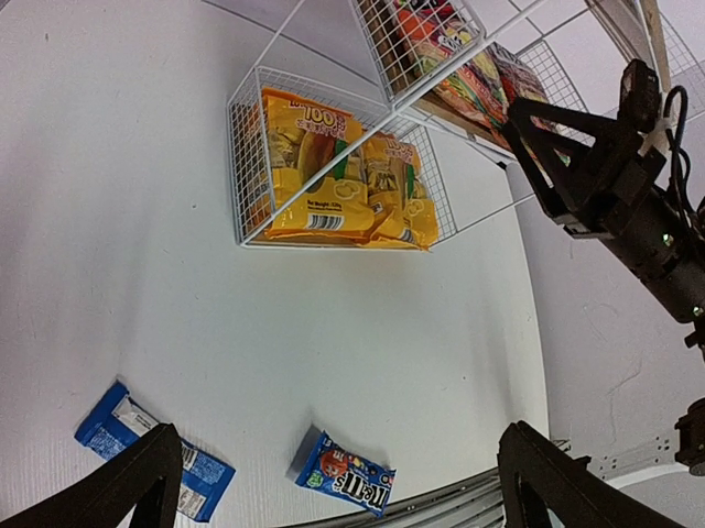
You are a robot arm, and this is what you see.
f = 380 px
Q: Sideways adjustment for the blue packet at (334, 472)?
A: left by 0.8 cm
Q: you need to point at the blue packet at (334, 472) - up or down in your camera picture?
A: down
Q: How much approach distance remains between the fingertips and the blue packet at (334, 472)?
A: 15.8 cm
